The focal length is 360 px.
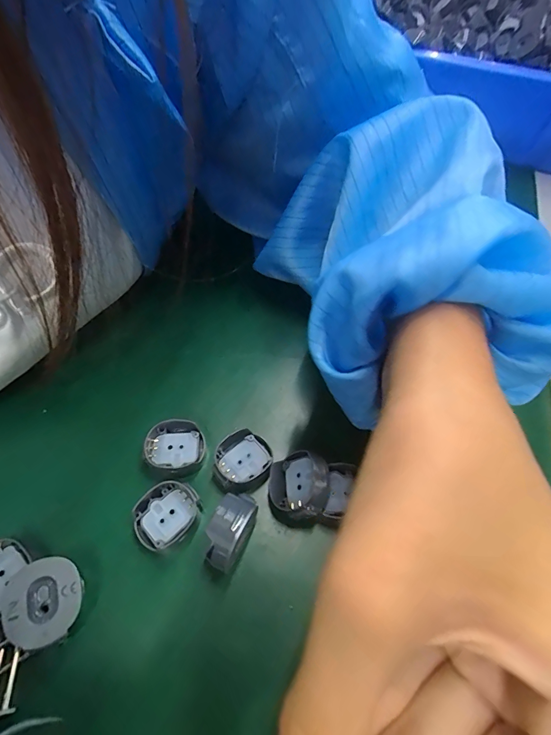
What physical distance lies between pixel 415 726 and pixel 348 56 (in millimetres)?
229

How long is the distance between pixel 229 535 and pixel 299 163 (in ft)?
0.602

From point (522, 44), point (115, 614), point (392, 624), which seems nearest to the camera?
point (392, 624)

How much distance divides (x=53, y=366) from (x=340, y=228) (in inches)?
5.92

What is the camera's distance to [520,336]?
0.409 ft

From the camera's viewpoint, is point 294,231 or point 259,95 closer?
point 259,95

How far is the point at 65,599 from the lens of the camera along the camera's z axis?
13.6 cm

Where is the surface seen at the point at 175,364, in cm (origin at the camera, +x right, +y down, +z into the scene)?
(-6.1, -0.2, 22.2)

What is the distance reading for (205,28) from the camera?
142mm

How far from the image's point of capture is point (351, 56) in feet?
0.503

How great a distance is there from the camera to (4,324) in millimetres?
160

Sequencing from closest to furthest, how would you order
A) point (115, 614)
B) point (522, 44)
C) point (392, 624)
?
1. point (392, 624)
2. point (115, 614)
3. point (522, 44)

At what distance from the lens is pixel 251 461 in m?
0.176

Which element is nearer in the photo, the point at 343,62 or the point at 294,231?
the point at 343,62

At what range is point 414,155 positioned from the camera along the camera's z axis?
165 mm

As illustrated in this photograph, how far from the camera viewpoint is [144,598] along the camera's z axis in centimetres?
15.2

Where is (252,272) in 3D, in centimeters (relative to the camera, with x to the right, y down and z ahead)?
(-1.5, -6.2, 23.7)

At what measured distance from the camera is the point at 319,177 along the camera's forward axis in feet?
0.607

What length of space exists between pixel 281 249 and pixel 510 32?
0.434 metres

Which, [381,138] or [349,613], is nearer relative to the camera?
[349,613]

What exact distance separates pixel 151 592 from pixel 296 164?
21.6 cm

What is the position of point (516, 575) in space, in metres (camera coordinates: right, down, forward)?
(0.046, 0.039, 0.069)

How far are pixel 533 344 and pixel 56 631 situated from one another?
0.196 meters
